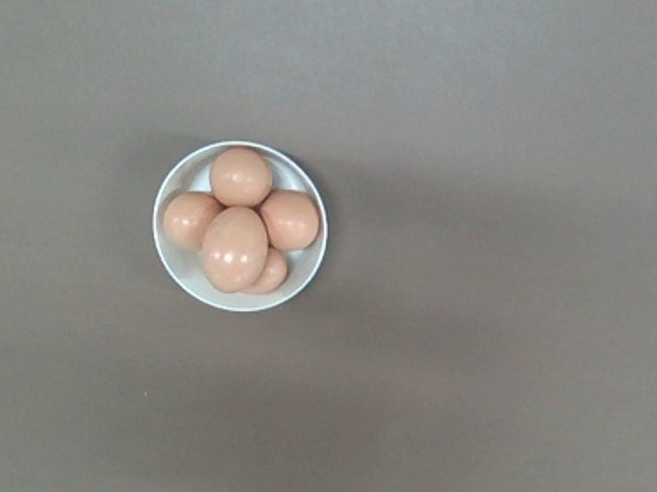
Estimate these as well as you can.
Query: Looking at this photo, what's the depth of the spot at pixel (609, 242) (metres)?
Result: The spot at pixel (609, 242) sits about 0.51 metres away.
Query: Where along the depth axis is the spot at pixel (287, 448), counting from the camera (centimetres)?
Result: It's roughly 57 centimetres from the lens.
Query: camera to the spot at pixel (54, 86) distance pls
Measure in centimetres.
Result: The camera is 50 centimetres from the spot at pixel (54, 86).
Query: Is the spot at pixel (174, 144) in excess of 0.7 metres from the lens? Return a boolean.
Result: false
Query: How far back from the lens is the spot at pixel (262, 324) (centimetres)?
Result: Roughly 54 centimetres.
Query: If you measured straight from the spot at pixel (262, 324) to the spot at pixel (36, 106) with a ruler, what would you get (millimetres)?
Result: Roughly 228 millimetres in a straight line.
